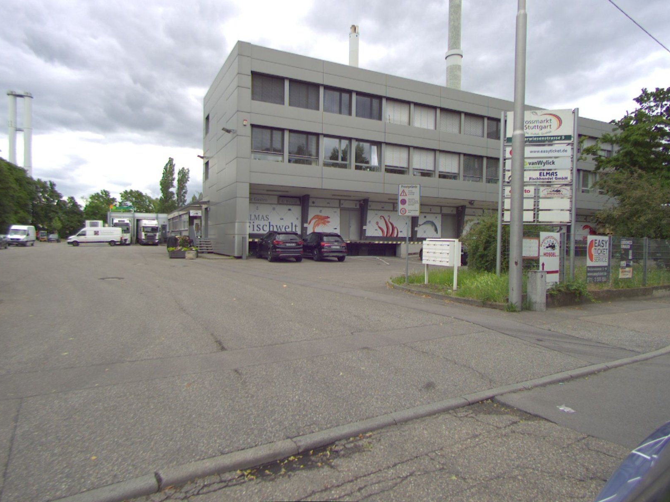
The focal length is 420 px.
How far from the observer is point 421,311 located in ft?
29.9

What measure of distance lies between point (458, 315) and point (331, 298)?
314 cm

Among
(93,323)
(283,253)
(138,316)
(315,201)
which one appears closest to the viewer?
(93,323)

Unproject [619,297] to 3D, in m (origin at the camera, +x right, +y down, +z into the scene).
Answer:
(8.10, 1.27, 12.38)

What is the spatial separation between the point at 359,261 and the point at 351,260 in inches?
35.6

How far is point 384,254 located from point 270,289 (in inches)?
860

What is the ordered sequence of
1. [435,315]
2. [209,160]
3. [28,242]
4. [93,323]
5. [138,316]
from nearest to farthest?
1. [93,323]
2. [138,316]
3. [435,315]
4. [209,160]
5. [28,242]

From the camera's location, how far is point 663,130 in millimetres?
20825

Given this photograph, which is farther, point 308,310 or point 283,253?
point 283,253

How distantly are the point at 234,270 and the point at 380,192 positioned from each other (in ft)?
49.8

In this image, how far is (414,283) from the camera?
12.7 m

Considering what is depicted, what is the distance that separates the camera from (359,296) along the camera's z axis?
1077cm

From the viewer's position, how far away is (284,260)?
2369 centimetres

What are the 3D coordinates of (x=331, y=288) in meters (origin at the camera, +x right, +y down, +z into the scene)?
(-0.11, 1.06, 12.12)

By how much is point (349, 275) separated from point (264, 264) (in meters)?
5.94

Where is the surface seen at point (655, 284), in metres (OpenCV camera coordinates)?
(10.30, 1.02, 14.04)

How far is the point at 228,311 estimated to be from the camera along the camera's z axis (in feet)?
27.4

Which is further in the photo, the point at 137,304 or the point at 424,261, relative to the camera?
the point at 424,261

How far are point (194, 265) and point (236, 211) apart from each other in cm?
599

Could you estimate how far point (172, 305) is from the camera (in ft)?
29.3

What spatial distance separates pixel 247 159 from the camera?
24.6 meters

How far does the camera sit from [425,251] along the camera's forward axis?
12.5 metres
